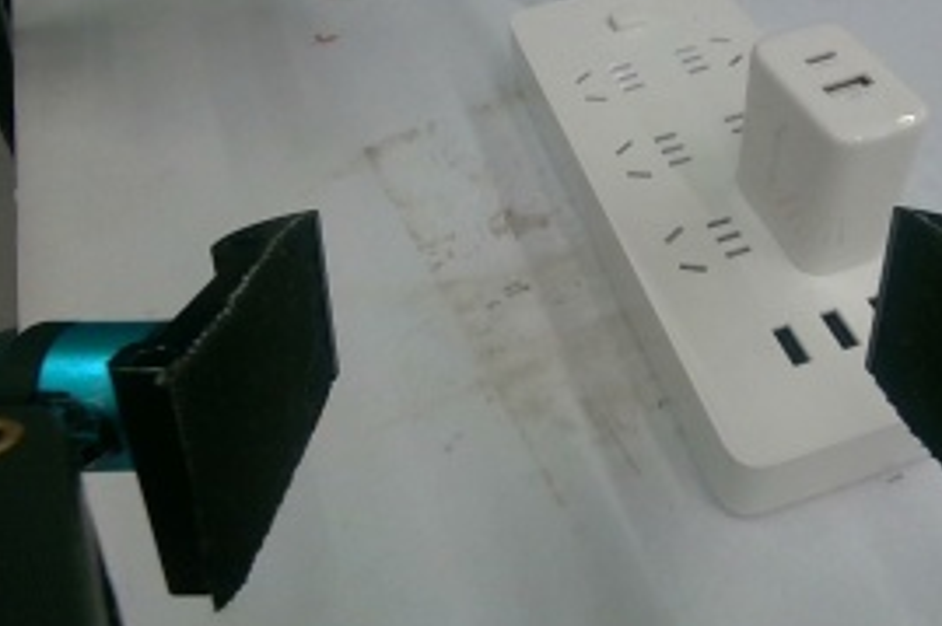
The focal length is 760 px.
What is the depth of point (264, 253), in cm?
9.3
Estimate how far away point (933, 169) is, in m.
0.27
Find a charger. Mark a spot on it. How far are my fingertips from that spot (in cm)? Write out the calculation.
Where the fingertips would meet: at (601, 344), depth ≈ 11.2 cm
Charger: at (824, 145), depth ≈ 18.2 cm
Forward = object depth - fingertip depth = 18.2 - 11.2 = 7.0 cm
Right of the fingertips ≈ 5.9 cm
Down from the fingertips ≈ -4.4 cm
Distance = √(forward² + right² + down²) = √(7.0² + 5.9² + (-4.4)²) = 10.2 cm
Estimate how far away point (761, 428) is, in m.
0.18
